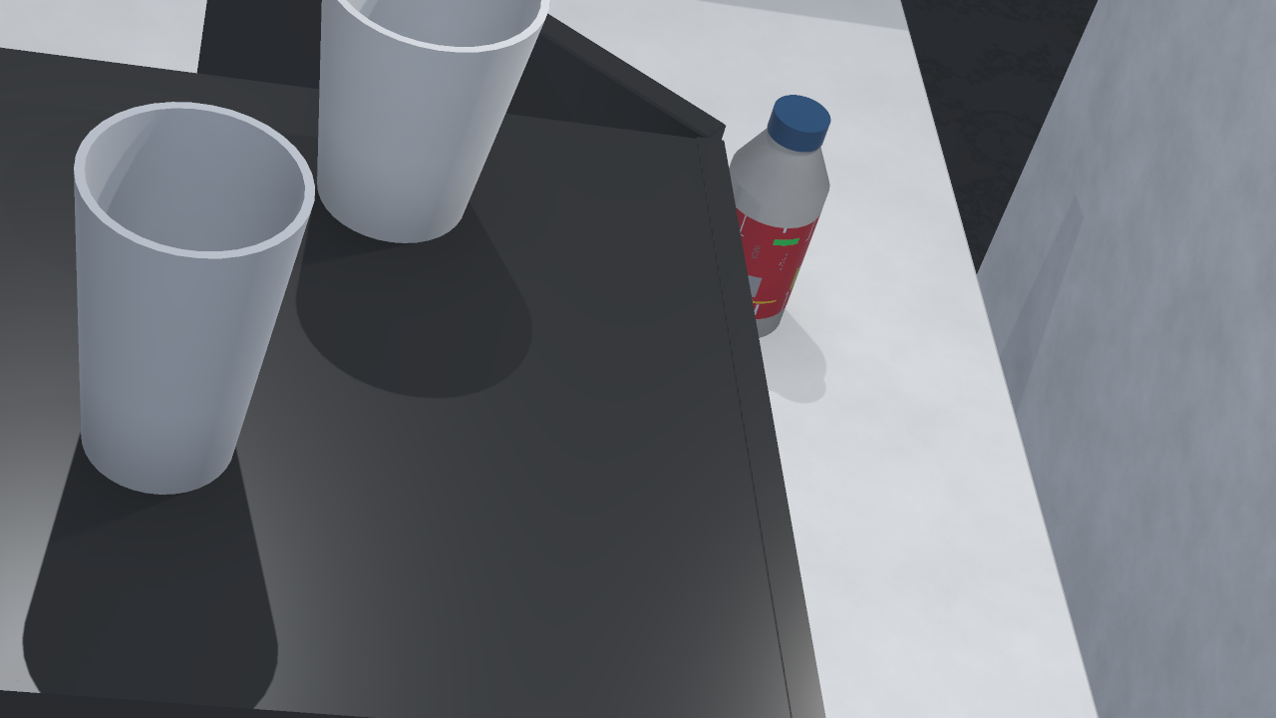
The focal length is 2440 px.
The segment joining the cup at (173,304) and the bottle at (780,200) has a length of 1.9 feet.
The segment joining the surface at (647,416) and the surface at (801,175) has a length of 1.4 feet.
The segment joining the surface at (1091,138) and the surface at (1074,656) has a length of 1.8 feet.
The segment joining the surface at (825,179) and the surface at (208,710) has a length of 2.0 feet.
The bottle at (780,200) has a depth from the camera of 4.1 feet.
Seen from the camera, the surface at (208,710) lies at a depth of 2.4 feet.
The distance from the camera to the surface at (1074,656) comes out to 3.9 feet.
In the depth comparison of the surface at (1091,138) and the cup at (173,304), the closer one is the cup at (173,304).
